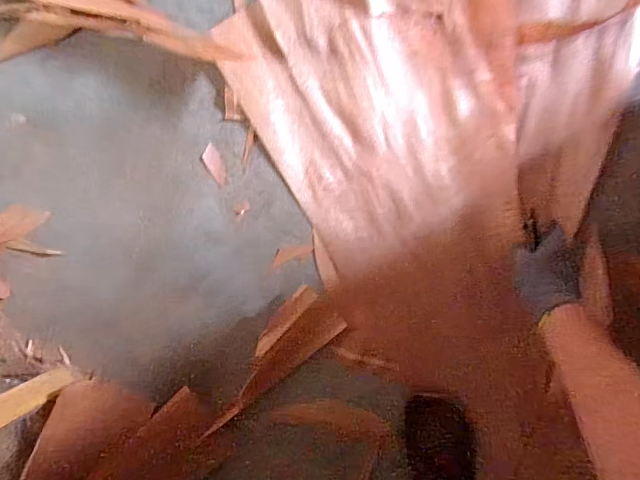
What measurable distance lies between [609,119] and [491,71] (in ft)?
0.56

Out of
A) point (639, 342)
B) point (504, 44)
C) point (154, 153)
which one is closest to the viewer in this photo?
point (504, 44)

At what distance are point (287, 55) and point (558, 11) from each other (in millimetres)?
360

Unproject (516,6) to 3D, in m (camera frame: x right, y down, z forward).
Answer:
(0.259, -0.307, 0.525)

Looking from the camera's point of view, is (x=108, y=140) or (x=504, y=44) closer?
(x=504, y=44)

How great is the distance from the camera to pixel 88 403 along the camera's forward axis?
0.63 meters

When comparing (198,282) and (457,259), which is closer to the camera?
(457,259)

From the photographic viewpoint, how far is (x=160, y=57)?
56.1 cm

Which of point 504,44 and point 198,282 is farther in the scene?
point 198,282

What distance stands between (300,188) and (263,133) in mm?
94

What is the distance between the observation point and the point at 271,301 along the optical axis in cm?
60.8

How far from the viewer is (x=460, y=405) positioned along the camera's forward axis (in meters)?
0.58

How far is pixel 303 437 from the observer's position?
683 mm

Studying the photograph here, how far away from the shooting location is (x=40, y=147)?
0.62m

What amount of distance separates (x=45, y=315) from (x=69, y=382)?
0.12m

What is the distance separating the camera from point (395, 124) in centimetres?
55.3

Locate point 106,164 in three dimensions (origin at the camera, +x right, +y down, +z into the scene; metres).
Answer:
(-0.326, -0.115, 0.608)

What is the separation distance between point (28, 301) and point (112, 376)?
7.04 inches

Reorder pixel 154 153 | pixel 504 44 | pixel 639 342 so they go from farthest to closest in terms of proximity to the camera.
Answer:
1. pixel 639 342
2. pixel 154 153
3. pixel 504 44

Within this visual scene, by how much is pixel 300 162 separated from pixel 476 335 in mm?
346

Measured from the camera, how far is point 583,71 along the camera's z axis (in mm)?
532

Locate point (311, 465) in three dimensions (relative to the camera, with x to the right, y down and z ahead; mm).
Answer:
(-14, 381, 674)

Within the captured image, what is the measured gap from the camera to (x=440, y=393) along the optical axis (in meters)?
0.59
